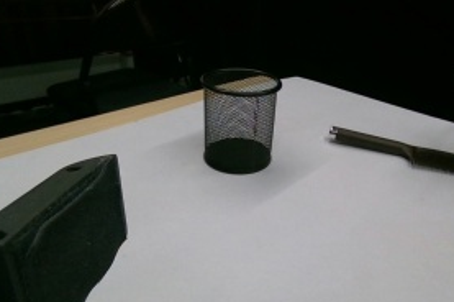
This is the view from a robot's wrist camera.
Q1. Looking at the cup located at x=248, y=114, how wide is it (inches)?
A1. The breadth of the cup located at x=248, y=114 is about 2.9 in.

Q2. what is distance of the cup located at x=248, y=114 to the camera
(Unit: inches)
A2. The cup located at x=248, y=114 has a depth from the camera of 14.8 in.

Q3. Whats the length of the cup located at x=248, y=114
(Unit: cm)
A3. Judging from the image, the cup located at x=248, y=114 is about 12.6 cm long.

